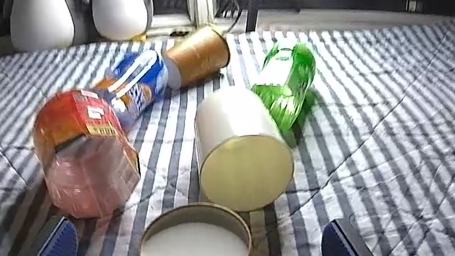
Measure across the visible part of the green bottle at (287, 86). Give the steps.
True size ≈ 5.5 cm
Endpoints: (260, 74), (306, 94)
Apparent size = sqrt((306 - 260)^2 + (94 - 74)^2) = 50 px
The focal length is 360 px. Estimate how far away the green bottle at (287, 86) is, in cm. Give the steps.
Distance = focal length * true size / apparent size = 360 * 5.5 / 50 = 39.6 cm
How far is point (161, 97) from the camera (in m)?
0.464
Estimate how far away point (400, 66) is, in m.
0.496
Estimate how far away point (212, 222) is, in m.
0.171
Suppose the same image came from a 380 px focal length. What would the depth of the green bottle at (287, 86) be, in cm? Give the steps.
Distance = focal length * true size / apparent size = 380 * 5.5 / 50 = 41.8 cm
